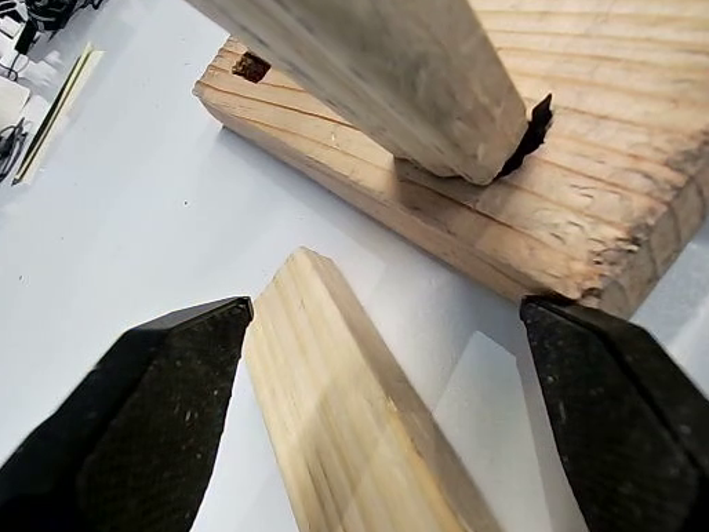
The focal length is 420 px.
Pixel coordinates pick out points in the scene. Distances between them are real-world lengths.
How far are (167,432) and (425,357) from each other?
0.075 m

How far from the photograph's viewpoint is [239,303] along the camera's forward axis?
3.73 inches

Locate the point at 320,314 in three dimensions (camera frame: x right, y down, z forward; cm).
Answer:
(-1.1, 1.6, 13.2)

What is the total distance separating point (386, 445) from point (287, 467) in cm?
3.5

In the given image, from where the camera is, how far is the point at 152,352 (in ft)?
0.217

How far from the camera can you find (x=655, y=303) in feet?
0.301

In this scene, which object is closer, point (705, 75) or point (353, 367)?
point (705, 75)

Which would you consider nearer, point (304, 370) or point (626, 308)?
point (626, 308)

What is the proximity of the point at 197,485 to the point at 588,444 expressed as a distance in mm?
68

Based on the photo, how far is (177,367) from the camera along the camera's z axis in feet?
0.230

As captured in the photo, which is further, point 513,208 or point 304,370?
point 304,370

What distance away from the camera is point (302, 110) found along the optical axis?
0.174 m

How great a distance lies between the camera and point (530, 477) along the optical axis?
91mm

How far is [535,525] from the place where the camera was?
87 mm

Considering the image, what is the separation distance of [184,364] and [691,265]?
0.108 m

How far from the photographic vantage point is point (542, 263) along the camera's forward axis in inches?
3.29

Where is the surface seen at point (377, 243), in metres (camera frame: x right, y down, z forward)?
(0.009, -0.008, 0.155)

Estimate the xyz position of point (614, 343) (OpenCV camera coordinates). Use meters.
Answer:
(0.040, 0.012, 0.062)

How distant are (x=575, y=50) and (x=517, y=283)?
0.195 feet

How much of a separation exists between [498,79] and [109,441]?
0.293 feet

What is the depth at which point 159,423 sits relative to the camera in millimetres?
64
